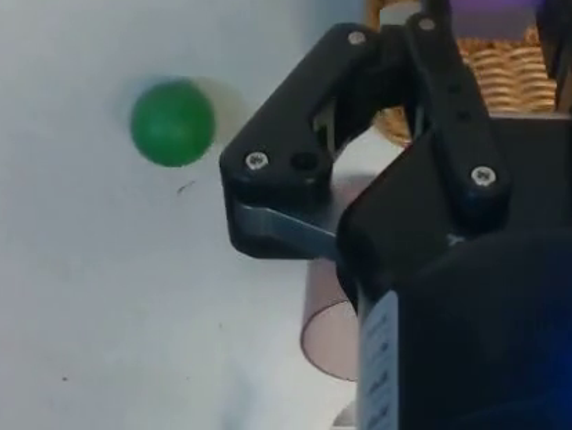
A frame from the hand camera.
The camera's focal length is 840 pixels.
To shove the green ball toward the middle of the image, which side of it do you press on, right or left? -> Left
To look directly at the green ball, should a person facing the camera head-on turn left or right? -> Right
